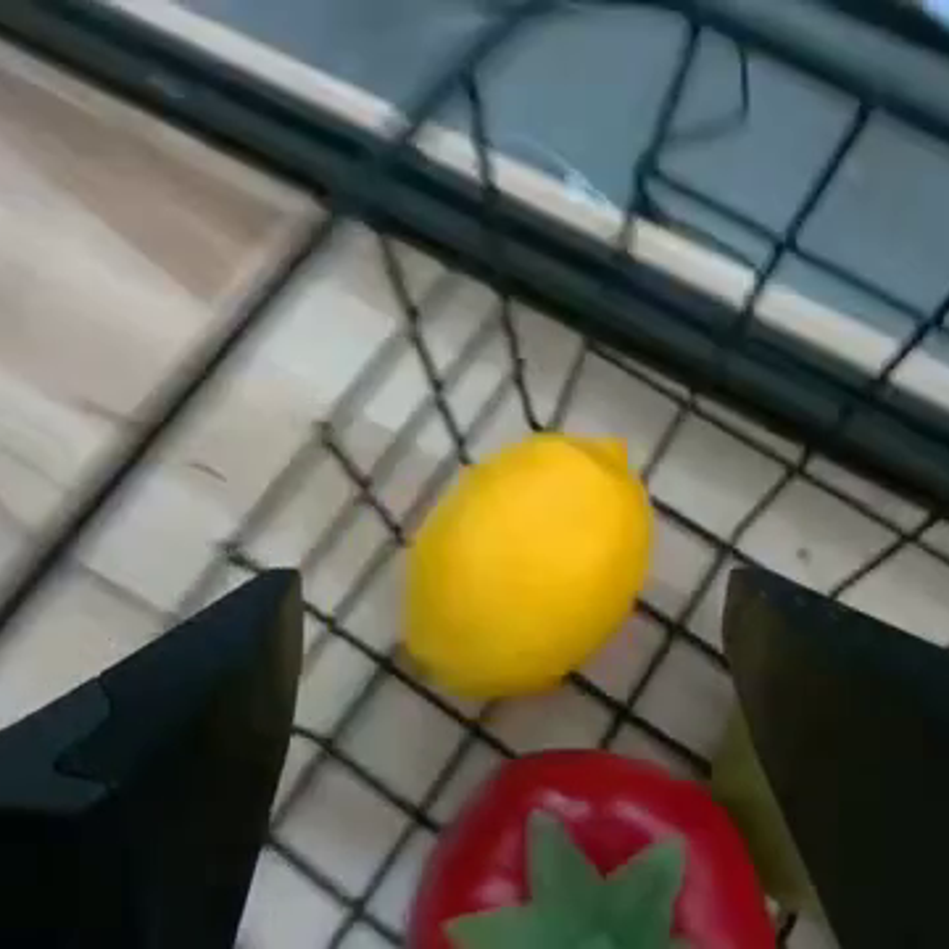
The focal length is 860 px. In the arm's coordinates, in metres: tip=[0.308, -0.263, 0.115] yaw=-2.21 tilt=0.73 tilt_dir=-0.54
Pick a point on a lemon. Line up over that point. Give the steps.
Lemon: at (525, 562)
Going straight down, the gripper lands at: (534, 691)
Gap right in the image ≈ -0.001 m
Gap up in the image ≈ 0.025 m
Image right, in the arm's axes = (cos(yaw), sin(yaw)) = (cos(-2.21), sin(-2.21)) = (-0.597, -0.803)
Image up, in the arm's axes = (-sin(yaw), cos(yaw)) = (0.803, -0.597)
Move = gap right · image right + gap up · image up = -0.001 · (-0.597, -0.803) + 0.025 · (0.803, -0.597) = (0.021, -0.014) m
New position = tip + move = (0.308, -0.263) + (0.021, -0.014) = (0.329, -0.277) m
Distance to move = √(0.021² + (-0.014)²) = 0.025 m
Lined up before moving (within 0.02 m)? 0.025 ≥ 0.02, so no
